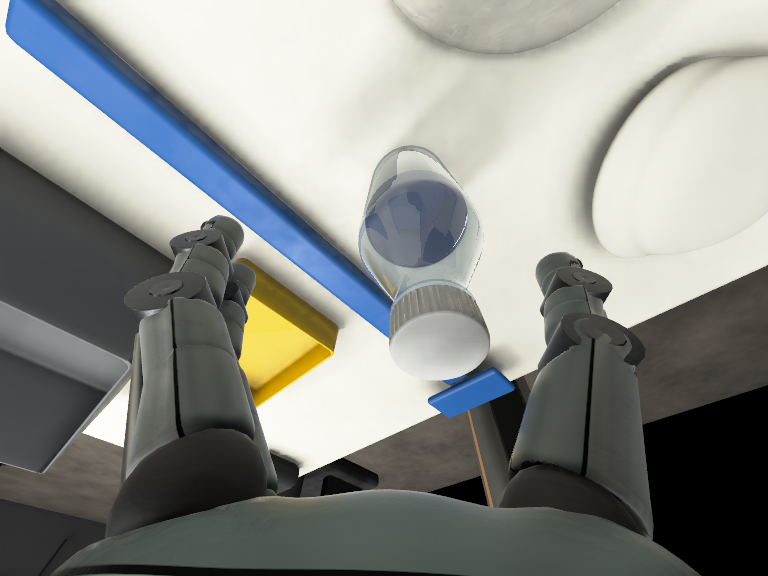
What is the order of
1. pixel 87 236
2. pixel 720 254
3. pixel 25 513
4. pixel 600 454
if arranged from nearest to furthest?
pixel 600 454 → pixel 87 236 → pixel 720 254 → pixel 25 513

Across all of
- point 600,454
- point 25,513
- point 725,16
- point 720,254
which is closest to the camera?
point 600,454

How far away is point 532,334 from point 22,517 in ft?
17.94

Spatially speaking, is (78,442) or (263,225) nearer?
(263,225)

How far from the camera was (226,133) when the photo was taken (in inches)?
10.06

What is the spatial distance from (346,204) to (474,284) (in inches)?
7.20

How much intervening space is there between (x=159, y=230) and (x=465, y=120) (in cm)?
34.6

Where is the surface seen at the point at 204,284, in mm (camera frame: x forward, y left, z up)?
(72, 47, 1)

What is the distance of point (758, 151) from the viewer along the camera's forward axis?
8.51 inches

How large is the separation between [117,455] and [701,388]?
4.25 metres

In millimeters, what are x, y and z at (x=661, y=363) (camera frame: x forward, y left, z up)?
(1509, -1524, -415)

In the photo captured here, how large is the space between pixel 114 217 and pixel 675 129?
1.743 ft

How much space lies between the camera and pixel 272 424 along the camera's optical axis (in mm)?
546

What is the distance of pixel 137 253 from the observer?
30.5cm

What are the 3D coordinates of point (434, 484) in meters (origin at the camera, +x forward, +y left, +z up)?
(2.489, -0.457, -1.780)

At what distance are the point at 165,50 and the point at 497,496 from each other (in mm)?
911

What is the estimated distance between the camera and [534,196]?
0.924 ft

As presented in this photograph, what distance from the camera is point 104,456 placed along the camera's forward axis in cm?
232.3

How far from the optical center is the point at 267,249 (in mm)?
324

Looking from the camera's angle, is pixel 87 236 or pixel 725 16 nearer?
pixel 725 16

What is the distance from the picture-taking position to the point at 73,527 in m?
3.19

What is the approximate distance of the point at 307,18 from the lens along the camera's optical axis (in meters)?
0.21
